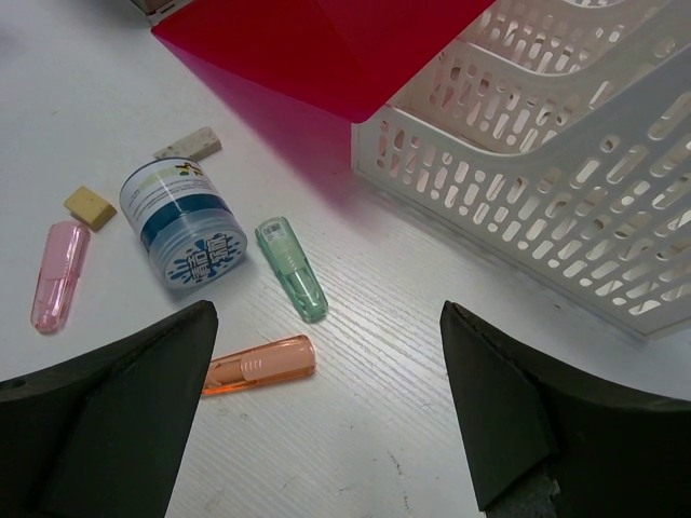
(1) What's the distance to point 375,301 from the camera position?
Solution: 31.2 cm.
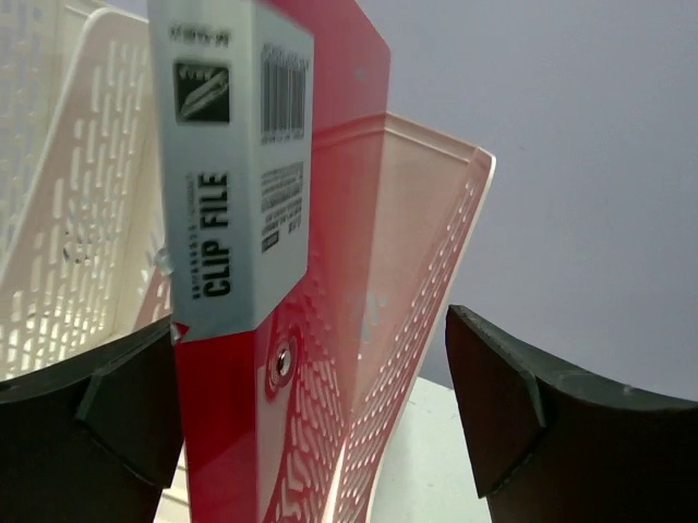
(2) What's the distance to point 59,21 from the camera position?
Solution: 30.6 cm.
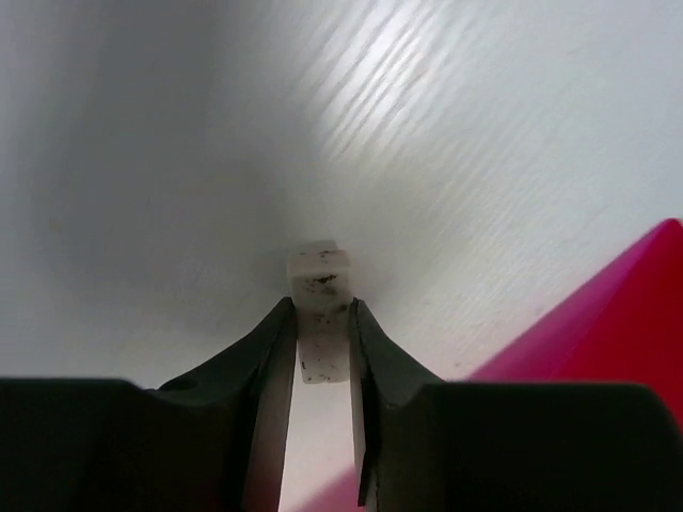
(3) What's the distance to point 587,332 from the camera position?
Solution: 17.8 cm.
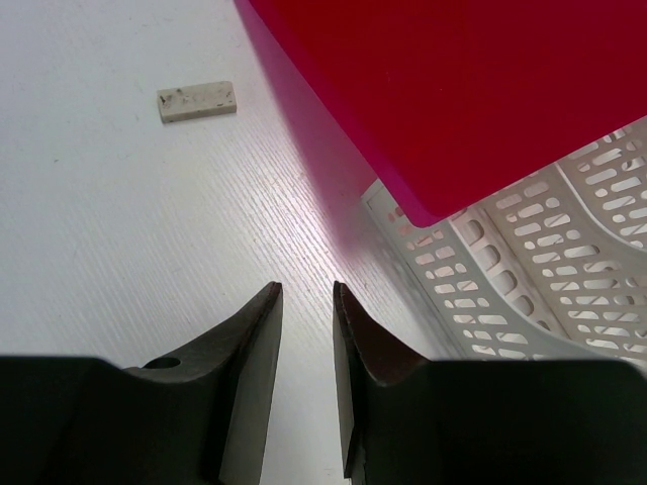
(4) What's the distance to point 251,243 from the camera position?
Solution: 28.6 cm.
